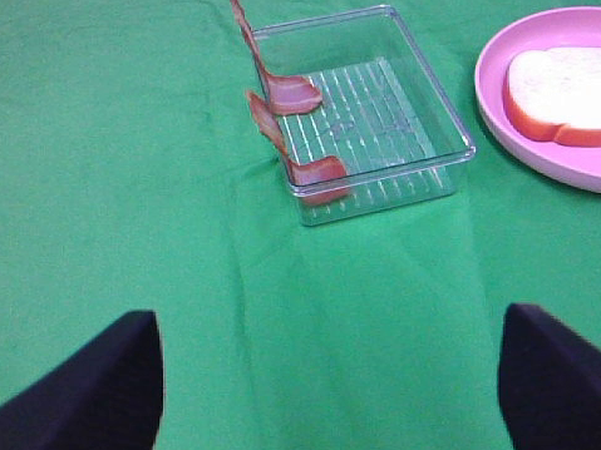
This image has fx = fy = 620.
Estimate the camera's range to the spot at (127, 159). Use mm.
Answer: About 506 mm
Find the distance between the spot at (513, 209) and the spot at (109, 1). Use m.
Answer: About 0.467 m
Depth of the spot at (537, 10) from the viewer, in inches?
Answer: About 23.3 in
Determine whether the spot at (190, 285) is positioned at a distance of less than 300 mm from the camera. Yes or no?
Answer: No
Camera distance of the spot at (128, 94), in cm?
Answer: About 55.6 cm
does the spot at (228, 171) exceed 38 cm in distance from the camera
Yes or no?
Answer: Yes
